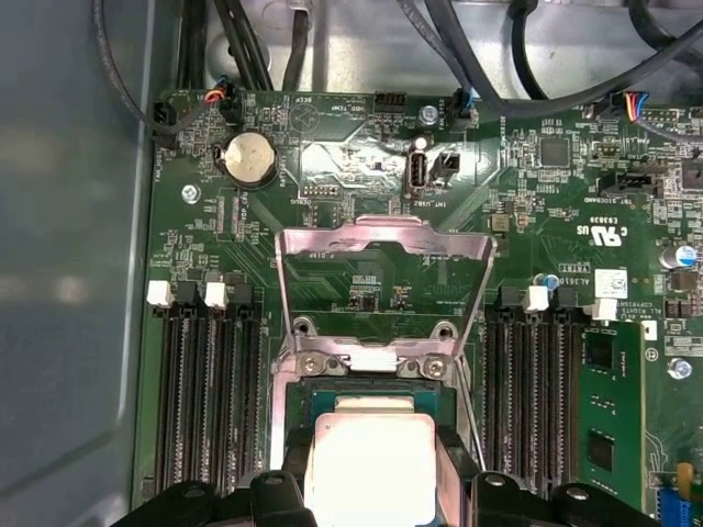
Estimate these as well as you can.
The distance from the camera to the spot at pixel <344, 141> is 18 centimetres.
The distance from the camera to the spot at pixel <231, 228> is 17 centimetres.
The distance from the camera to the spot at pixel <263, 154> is 17 centimetres.
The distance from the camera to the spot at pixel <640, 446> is 14 centimetres.
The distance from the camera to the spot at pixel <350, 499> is 15 centimetres.
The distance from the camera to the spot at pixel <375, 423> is 15 centimetres.
